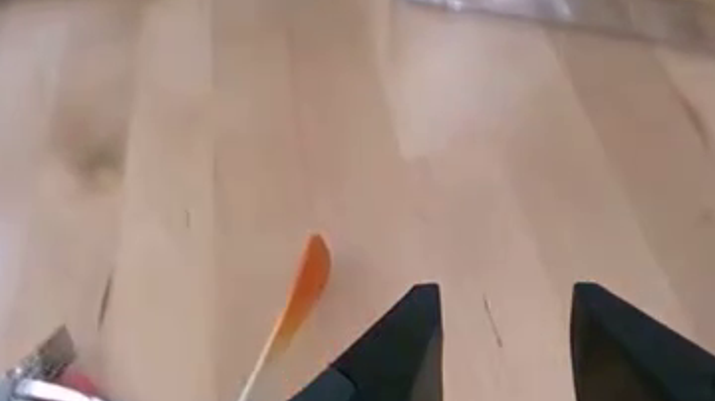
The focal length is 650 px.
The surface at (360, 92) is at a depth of 35 cm.
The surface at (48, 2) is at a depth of 47 cm.
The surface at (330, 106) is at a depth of 35 cm.
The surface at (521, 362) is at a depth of 24 cm.
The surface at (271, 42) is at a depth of 39 cm.
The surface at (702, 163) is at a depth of 28 cm.
